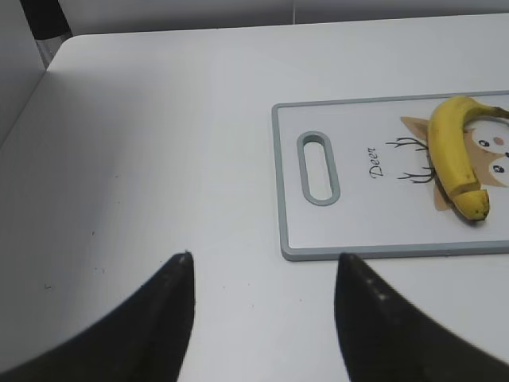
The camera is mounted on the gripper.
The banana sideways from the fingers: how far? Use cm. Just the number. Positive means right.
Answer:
+22.2
